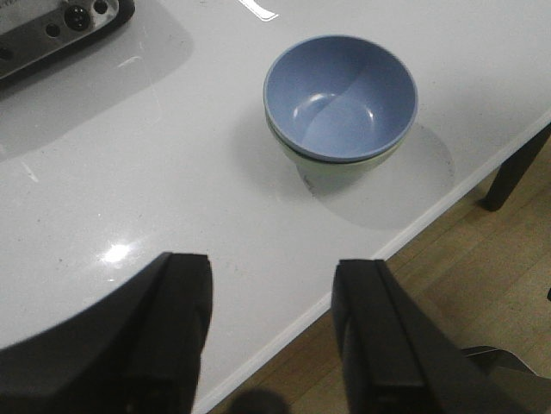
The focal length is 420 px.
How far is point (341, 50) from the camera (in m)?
0.407
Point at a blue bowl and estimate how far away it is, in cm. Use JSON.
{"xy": [341, 97], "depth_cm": 43.0}
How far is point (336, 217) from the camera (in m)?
0.386
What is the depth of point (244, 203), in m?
0.399
